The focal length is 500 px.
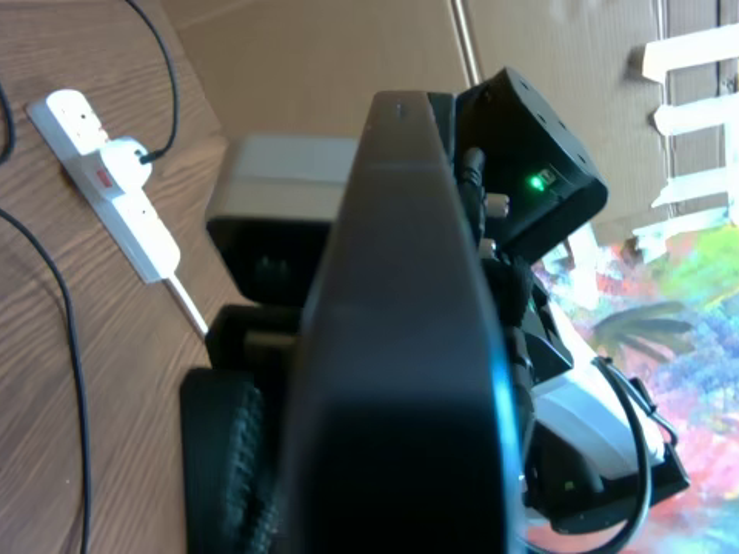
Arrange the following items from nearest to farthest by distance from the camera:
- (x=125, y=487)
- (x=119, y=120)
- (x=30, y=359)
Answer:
(x=30, y=359) → (x=125, y=487) → (x=119, y=120)

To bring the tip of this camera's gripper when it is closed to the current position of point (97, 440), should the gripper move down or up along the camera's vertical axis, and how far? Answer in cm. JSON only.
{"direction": "down", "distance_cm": 11.0}

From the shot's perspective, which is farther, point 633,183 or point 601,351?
point 601,351

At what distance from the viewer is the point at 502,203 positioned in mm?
198

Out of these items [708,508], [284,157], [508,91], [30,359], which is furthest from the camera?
[708,508]

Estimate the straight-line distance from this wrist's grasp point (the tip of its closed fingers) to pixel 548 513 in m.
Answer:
0.38

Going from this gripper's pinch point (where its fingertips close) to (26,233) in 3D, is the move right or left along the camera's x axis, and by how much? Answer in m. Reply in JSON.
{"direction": "left", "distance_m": 0.295}

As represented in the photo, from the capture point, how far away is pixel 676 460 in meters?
0.37

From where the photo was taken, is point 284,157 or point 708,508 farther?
point 708,508

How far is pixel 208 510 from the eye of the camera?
12.7 cm

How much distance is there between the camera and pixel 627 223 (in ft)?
3.12

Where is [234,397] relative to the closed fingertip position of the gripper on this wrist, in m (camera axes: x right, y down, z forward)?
(-0.043, 0.000, 0.046)

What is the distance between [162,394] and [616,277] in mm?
882

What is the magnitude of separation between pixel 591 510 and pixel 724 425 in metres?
1.14

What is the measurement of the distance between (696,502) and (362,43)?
153.0 cm

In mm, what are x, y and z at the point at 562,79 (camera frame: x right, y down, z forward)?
(327, -334, 822)

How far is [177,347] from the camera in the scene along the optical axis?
0.60 metres

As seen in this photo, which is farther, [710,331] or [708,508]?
[708,508]

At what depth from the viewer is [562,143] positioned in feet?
0.62

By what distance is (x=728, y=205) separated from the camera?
91.7 centimetres

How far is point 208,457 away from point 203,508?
12 millimetres

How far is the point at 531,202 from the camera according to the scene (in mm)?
203

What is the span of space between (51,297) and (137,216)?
0.13 m

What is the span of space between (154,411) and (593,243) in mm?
830

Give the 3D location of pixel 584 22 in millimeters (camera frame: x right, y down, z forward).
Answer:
(344, -408, 775)

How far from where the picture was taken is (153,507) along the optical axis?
489mm

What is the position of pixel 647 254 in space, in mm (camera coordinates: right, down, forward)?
(569, -46, 982)
